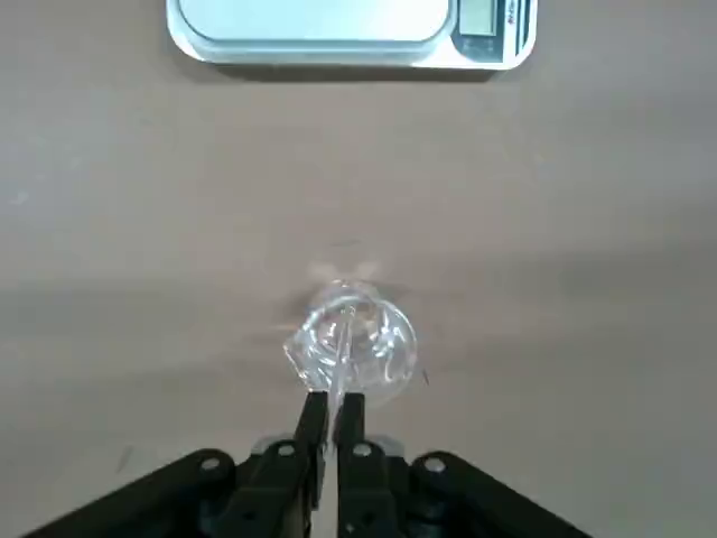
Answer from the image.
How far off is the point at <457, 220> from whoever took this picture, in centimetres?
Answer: It's about 28.1 centimetres away.
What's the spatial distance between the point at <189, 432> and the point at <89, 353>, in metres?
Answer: About 0.081 metres apart.
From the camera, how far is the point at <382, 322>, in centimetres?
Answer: The point at <382, 322> sits about 23.6 centimetres away.
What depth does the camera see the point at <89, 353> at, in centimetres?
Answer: Around 27.0 centimetres.
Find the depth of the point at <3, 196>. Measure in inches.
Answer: The point at <3, 196> sits about 9.9 inches away.
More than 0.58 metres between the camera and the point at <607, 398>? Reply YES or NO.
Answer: NO
